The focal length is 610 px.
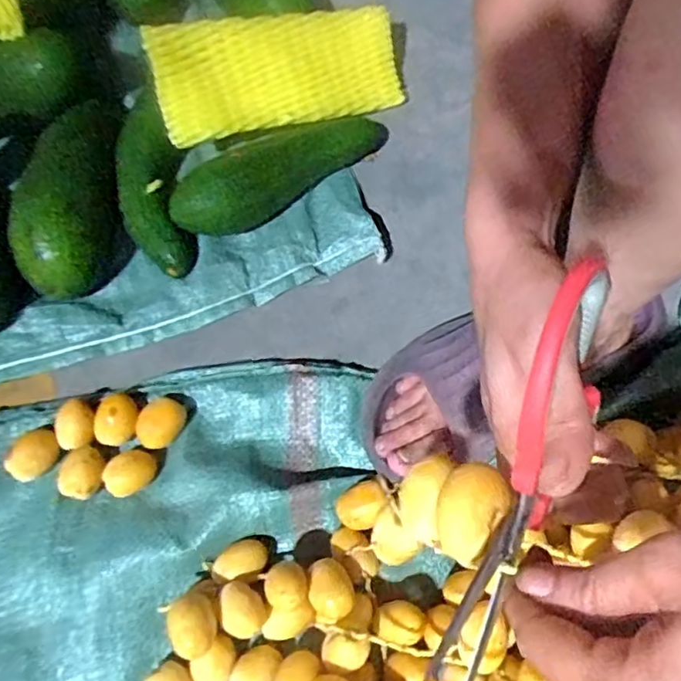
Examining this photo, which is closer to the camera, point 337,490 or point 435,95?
point 337,490

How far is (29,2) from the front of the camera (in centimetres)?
53.9

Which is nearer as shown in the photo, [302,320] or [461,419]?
[461,419]

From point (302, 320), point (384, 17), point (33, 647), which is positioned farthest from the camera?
point (384, 17)

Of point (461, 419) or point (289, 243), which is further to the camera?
point (289, 243)

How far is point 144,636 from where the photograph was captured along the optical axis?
429 millimetres

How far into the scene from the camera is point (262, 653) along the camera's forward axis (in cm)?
41.1

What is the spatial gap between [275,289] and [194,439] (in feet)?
0.471

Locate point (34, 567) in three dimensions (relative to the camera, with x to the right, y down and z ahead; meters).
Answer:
(-0.219, 0.162, 0.438)

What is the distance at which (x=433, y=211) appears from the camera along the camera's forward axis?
1.854 ft

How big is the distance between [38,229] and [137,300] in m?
0.092

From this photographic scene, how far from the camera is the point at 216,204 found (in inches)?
19.71

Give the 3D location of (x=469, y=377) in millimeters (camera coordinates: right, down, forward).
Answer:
(93, 27, 442)

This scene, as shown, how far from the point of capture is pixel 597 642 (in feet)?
0.643

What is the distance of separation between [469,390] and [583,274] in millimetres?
218

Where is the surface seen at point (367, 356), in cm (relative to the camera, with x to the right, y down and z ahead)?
(2.2, 1.3, 51.4)

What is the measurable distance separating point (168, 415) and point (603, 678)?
35.6cm

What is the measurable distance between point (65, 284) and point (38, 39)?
20.5 centimetres

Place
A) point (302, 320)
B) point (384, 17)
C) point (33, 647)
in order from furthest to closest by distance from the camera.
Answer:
point (384, 17) > point (302, 320) > point (33, 647)

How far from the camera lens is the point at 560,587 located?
0.218 meters

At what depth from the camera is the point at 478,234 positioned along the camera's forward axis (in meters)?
0.278

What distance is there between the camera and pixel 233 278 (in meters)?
0.530

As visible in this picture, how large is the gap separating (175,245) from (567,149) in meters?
0.342
